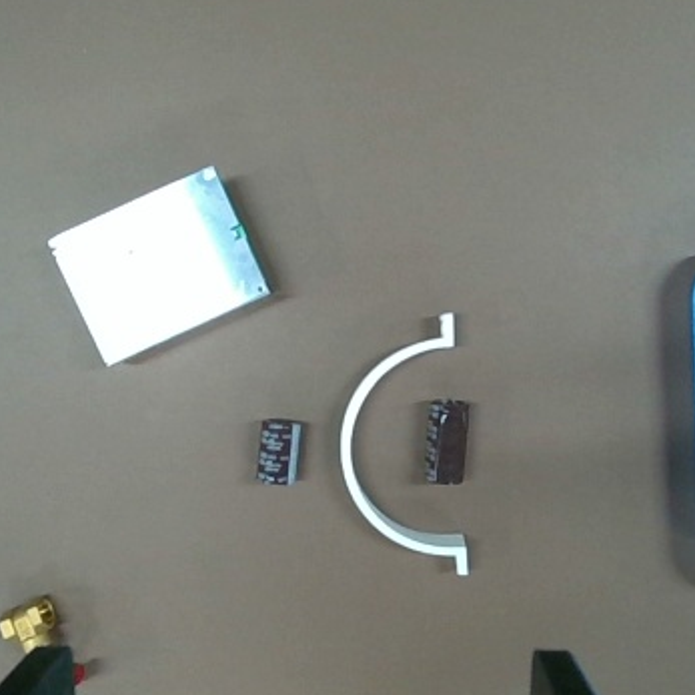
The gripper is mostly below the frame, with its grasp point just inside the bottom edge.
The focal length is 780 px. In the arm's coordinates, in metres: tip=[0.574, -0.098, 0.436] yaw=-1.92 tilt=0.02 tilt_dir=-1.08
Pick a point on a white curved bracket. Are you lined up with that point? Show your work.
White curved bracket: pixel (445, 545)
Going straight down, the gripper lands at: (330, 438)
Error right in the image: about 0.085 m
Error up in the image: about -0.083 m
Image right, in the arm's axes = (cos(yaw), sin(yaw)) = (cos(-1.92), sin(-1.92)) = (-0.342, -0.940)
Image up, in the arm's axes = (-sin(yaw), cos(yaw)) = (0.940, -0.342)
Move = error right * image right + error up * image up = 0.085 * (-0.342, -0.940) + (-0.083) * (0.940, -0.342) = (-0.107, -0.052) m
New position = tip + move = (0.574, -0.098) + (-0.107, -0.052) = (0.467, -0.150) m
Distance to move = sqrt((-0.107)^2 + (-0.052)^2) = 0.119 m
Lined up (within 0.02 m)? 0.119 >= 0.02, so no
